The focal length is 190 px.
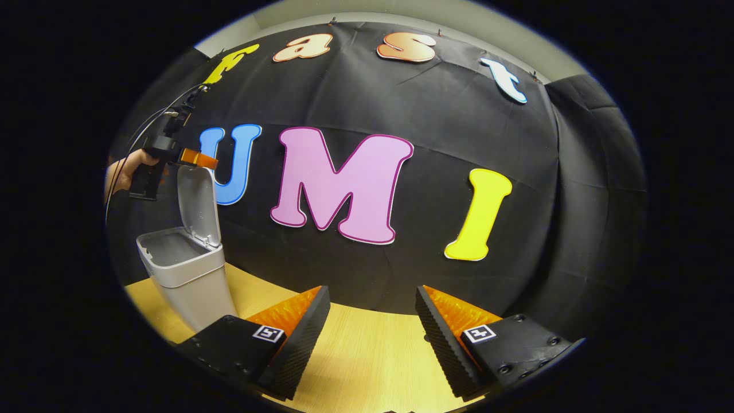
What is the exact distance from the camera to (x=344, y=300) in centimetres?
59.6

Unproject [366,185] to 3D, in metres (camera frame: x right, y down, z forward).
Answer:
(-0.007, -0.074, 0.459)

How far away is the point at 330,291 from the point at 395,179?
476mm

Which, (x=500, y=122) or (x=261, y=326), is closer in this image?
(x=261, y=326)

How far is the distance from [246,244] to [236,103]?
0.594 m

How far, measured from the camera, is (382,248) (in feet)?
1.662

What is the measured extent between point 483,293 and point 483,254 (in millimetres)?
213

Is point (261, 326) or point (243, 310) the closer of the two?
point (261, 326)

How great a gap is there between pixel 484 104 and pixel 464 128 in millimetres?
157

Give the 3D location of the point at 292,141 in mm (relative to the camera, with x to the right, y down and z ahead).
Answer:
(-213, -220, 443)

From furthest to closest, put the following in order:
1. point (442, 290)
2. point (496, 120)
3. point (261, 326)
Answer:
point (442, 290), point (496, 120), point (261, 326)

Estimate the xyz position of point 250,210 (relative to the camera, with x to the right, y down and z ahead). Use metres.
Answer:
(-0.381, -0.002, 0.504)

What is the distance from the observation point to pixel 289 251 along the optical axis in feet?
1.768

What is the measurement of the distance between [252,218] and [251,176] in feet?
0.506

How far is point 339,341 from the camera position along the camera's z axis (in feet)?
1.354

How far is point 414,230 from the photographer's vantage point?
486 millimetres

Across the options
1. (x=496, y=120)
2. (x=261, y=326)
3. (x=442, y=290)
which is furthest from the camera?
(x=442, y=290)

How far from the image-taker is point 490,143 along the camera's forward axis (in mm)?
425

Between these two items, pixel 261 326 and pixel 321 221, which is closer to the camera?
pixel 261 326

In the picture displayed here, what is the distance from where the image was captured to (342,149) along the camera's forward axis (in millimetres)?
443

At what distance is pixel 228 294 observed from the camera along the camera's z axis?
0.318 m

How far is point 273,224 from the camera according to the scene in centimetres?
51.3

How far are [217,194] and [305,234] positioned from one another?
383 millimetres
